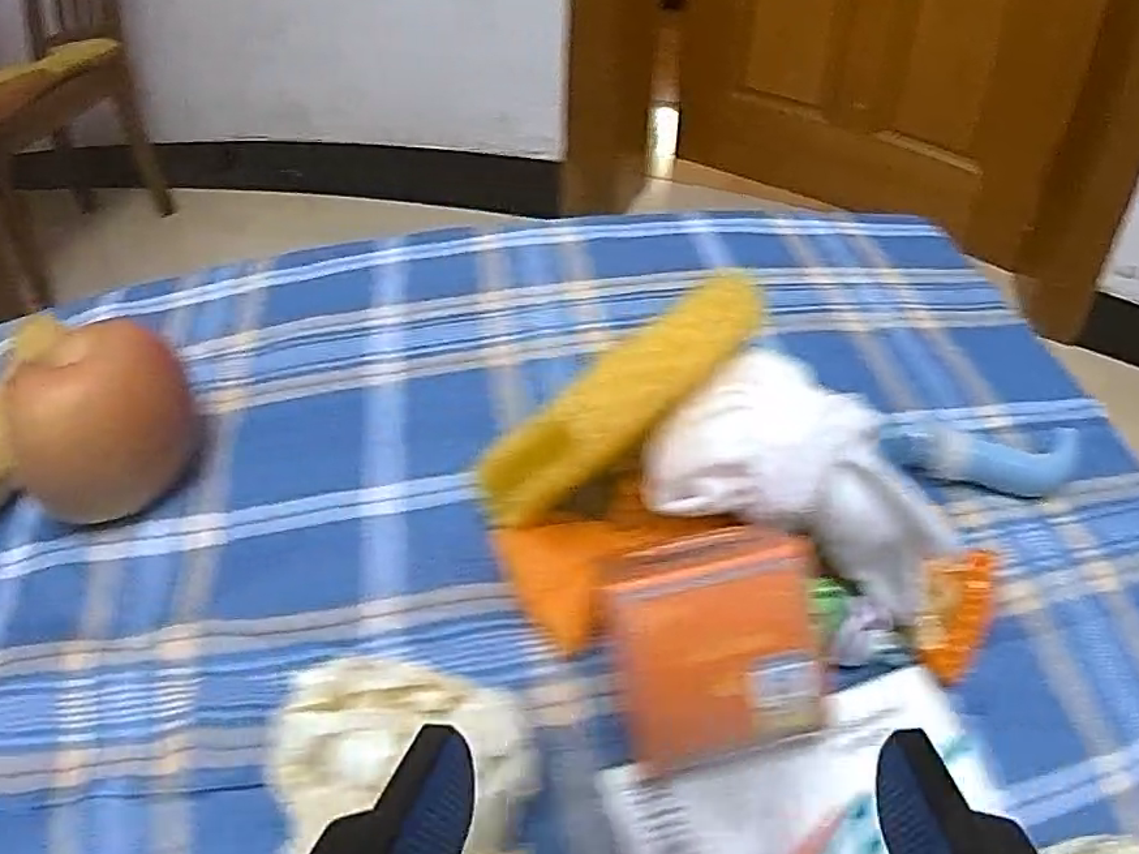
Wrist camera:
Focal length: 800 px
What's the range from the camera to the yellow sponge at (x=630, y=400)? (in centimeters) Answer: 18.9 cm
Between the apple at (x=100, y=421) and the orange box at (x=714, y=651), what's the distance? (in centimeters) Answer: 20.0 cm
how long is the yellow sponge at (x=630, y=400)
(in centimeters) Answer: 10.0 cm
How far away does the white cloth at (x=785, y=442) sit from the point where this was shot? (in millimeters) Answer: 202 mm
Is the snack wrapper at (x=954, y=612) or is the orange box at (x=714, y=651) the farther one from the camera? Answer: the snack wrapper
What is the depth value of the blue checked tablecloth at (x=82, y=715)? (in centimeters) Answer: 18.6 cm
